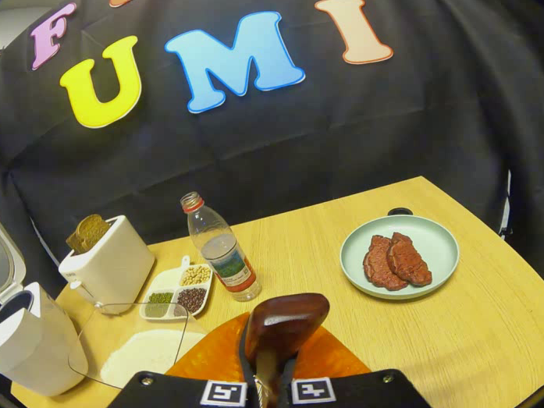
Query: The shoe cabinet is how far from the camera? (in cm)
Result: not found
